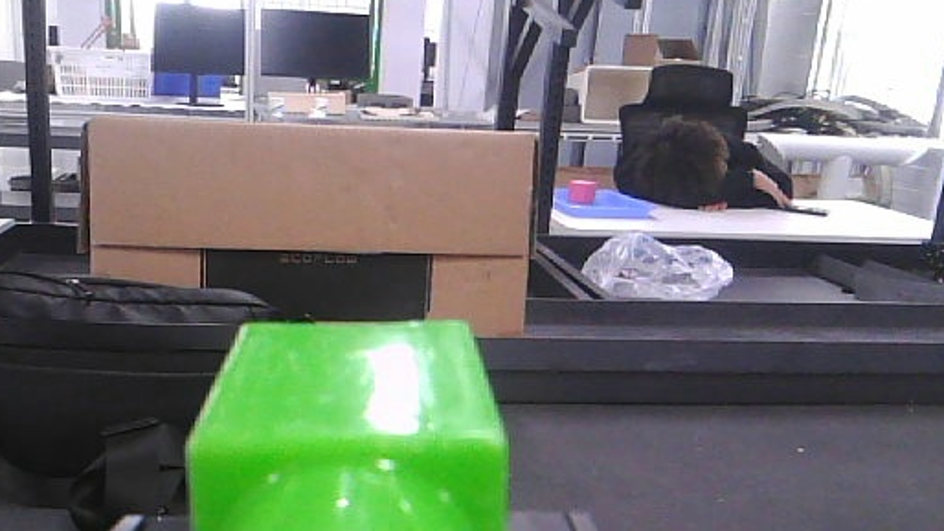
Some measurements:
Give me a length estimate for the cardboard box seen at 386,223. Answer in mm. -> 446 millimeters.
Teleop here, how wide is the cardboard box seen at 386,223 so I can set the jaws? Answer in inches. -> 6.9 inches.
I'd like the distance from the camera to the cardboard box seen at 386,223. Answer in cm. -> 92.5 centimeters.
